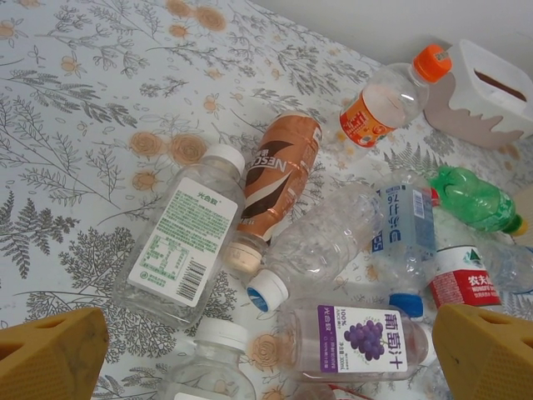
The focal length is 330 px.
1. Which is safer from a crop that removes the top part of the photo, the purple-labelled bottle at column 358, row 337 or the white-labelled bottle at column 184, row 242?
The purple-labelled bottle.
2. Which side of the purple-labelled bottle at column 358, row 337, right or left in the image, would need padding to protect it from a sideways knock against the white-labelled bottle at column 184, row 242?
Left.
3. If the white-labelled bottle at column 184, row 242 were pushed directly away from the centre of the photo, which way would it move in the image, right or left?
Left.
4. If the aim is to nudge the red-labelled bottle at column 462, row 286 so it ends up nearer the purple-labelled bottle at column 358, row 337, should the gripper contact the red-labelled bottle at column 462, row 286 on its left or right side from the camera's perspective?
Right.
